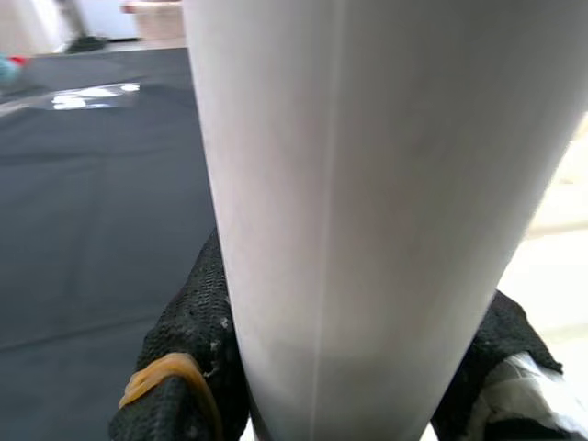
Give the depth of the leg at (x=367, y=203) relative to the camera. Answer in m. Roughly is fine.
0.05 m
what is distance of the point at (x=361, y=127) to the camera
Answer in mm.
47 mm
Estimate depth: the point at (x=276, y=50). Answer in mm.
46 mm
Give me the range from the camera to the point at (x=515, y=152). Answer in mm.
49 mm
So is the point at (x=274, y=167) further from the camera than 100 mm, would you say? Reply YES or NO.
NO
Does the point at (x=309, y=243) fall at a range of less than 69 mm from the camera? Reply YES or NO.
YES
